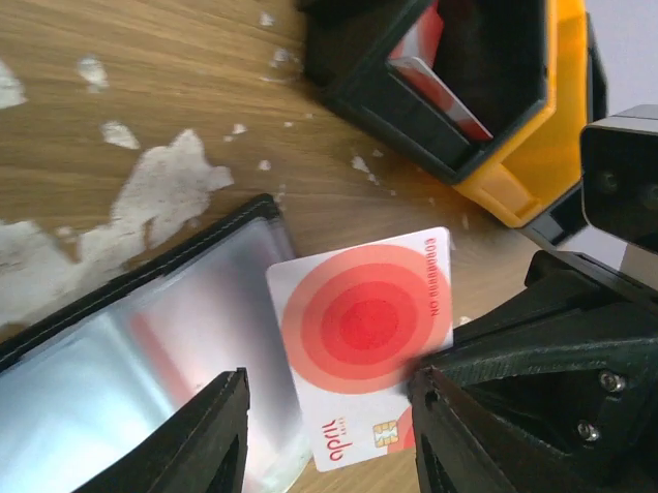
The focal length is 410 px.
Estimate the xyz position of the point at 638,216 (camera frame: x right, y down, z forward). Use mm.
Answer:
(107, -10, 139)

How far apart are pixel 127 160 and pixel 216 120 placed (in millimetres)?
39

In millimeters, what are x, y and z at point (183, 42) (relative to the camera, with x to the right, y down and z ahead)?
(-52, -73, 144)

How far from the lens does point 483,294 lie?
0.353 meters

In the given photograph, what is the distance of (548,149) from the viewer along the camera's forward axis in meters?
0.319

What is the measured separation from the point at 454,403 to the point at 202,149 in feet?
0.396

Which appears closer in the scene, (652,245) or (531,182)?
(652,245)

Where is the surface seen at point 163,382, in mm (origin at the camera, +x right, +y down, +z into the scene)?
(-51, 42, 124)

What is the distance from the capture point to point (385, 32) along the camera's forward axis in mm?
148

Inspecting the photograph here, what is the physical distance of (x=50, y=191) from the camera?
0.112 meters

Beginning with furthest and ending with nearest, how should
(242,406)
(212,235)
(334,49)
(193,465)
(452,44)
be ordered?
(452,44), (334,49), (212,235), (242,406), (193,465)

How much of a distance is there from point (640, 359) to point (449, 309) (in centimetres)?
5.9

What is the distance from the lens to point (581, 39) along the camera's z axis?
31.4 cm

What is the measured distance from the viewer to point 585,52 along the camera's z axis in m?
0.315

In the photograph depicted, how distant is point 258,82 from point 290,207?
5.4cm

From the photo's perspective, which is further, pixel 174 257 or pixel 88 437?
pixel 174 257

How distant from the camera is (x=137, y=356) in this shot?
0.118 meters

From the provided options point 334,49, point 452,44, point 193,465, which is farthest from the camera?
point 452,44

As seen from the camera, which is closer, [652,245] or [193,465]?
[193,465]

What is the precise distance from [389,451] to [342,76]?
0.474ft

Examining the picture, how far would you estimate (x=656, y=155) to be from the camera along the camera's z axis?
4.90 inches

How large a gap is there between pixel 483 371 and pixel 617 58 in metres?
0.660

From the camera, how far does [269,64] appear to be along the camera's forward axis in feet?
0.570
